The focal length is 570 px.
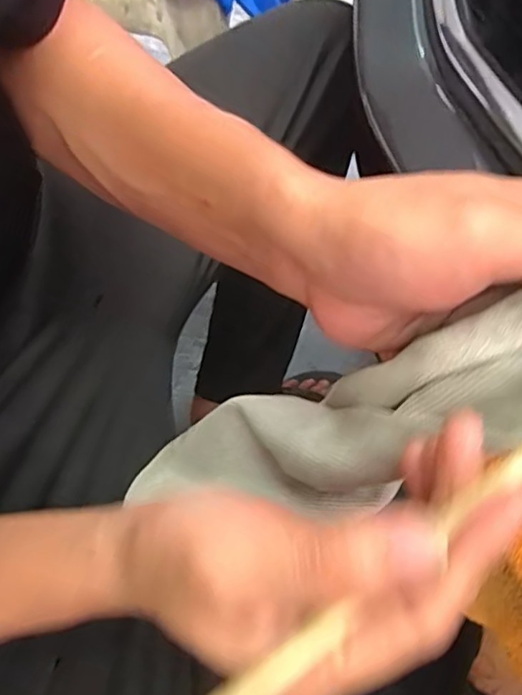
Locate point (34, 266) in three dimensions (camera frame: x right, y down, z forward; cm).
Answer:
(-16.7, -5.4, 47.7)

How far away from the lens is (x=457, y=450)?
0.170m

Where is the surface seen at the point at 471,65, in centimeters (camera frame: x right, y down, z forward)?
(15.5, -19.7, 42.7)

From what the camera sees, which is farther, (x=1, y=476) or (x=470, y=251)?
(x=1, y=476)

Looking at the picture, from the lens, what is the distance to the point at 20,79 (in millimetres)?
346

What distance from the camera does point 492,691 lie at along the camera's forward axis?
1.696ft

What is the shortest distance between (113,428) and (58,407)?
0.143ft

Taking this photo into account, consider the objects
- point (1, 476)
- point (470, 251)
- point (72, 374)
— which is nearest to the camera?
point (470, 251)

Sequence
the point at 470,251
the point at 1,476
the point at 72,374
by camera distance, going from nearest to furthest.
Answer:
the point at 470,251 < the point at 1,476 < the point at 72,374

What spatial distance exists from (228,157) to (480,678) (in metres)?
0.565

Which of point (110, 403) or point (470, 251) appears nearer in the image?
point (470, 251)

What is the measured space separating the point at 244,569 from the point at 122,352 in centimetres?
29.8

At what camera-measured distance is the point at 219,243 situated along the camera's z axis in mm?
276

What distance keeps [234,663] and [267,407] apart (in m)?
0.166

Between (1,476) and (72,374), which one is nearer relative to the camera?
(1,476)

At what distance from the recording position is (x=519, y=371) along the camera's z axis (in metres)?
0.189

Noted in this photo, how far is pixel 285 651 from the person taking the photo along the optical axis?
160 mm

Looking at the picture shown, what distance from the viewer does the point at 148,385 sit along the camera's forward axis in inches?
16.99

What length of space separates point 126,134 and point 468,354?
20.4 cm

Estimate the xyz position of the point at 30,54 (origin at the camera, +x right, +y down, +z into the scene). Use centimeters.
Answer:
(-11.3, -14.4, 34.0)

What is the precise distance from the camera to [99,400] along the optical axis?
1.402 ft

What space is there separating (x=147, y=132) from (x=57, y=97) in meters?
0.070

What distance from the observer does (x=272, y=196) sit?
236mm
